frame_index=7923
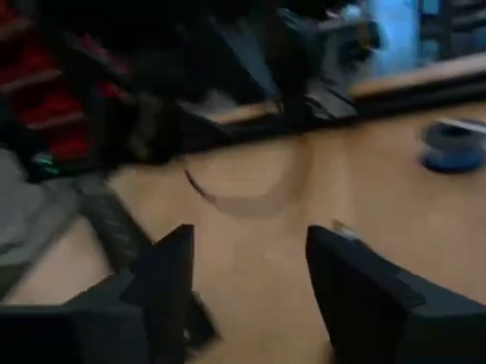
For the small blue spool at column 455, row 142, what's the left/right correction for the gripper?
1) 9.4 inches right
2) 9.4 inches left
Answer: 1
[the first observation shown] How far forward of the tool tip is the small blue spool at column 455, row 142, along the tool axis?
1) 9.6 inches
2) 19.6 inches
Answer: 1
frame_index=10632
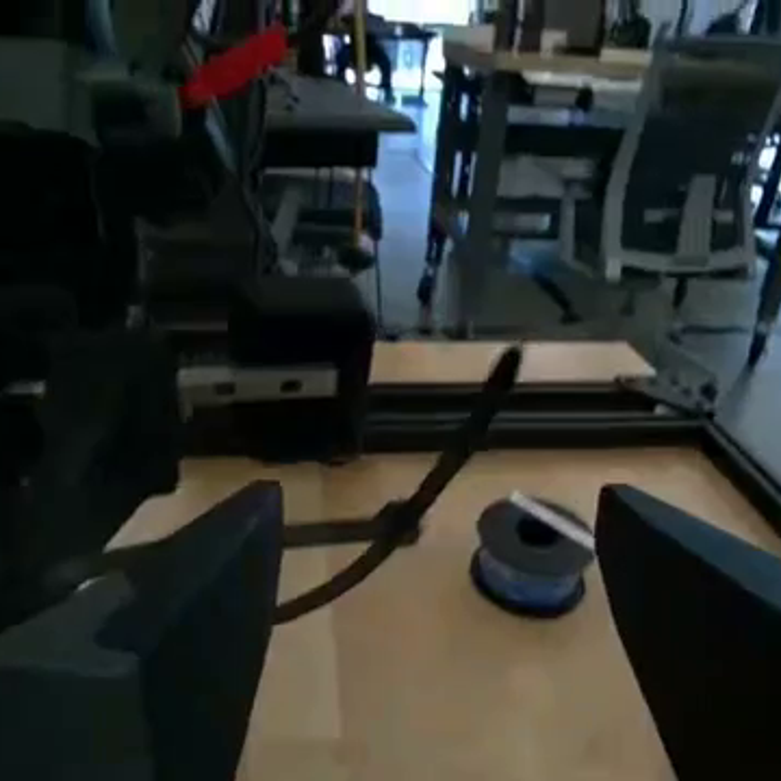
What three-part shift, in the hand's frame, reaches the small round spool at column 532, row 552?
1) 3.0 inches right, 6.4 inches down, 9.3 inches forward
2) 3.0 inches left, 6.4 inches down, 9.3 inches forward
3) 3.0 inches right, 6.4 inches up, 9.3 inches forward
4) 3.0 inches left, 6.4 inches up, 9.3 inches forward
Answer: 1
